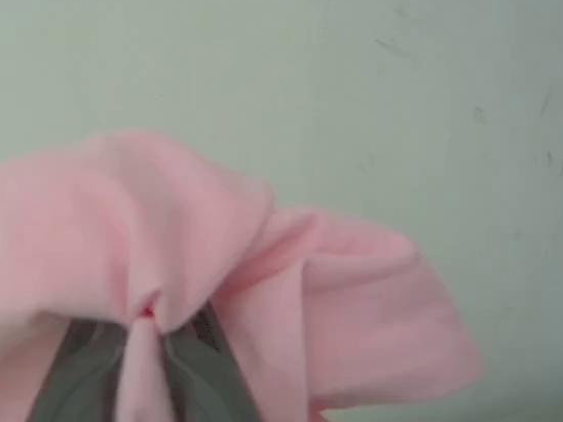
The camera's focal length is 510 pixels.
Between the spot at 22,62 and the spot at 528,16, the object deeper in the scene is the spot at 528,16.
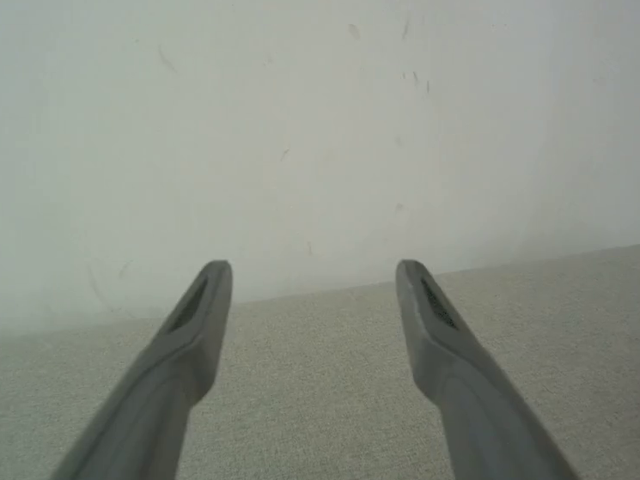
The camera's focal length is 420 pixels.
Between the spot at 51,348 and the spot at 542,72, the object deeper in the scene is the spot at 542,72.
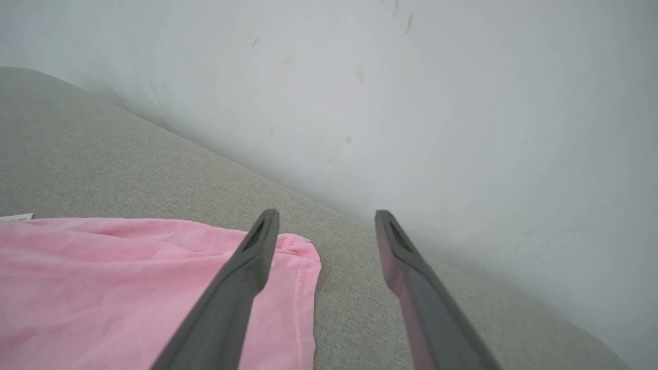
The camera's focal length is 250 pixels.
Between the shorts seen at 128,288 and the spot at 344,199, the object deeper in the scene is the spot at 344,199.
